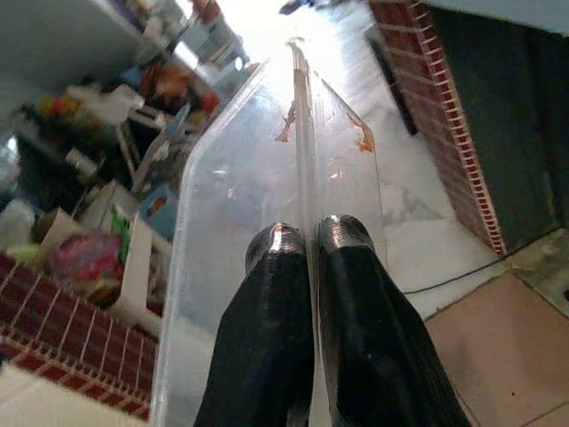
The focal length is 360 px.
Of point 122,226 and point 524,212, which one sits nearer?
point 524,212

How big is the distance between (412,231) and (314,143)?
3.182ft

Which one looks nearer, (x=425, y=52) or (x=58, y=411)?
(x=425, y=52)

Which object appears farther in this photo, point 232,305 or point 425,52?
point 425,52

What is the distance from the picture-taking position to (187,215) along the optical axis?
0.565ft

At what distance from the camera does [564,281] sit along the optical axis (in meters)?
0.751

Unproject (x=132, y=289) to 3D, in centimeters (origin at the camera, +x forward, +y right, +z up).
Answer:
(93.1, -39.3, -20.8)

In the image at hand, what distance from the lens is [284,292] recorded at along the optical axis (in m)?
0.065

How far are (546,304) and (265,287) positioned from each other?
2.916ft

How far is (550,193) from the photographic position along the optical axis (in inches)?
29.11

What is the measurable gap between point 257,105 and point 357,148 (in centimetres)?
4.4

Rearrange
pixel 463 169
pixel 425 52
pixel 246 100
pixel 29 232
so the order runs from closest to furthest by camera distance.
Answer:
pixel 246 100 < pixel 425 52 < pixel 463 169 < pixel 29 232

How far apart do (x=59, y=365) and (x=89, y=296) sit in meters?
0.201

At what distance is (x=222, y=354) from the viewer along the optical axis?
61mm

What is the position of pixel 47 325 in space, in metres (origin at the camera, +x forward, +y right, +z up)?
(0.657, -0.433, -0.212)

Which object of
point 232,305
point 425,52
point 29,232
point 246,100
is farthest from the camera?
point 29,232

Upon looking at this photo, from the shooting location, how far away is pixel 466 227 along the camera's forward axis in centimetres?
92.6

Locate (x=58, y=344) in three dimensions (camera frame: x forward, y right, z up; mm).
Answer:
(654, -411, -247)

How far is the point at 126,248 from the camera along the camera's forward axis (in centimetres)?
104.3

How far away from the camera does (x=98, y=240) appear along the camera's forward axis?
1012 millimetres

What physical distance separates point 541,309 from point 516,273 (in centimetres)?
8.7

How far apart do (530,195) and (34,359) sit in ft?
3.258

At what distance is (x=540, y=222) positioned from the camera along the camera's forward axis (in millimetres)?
775
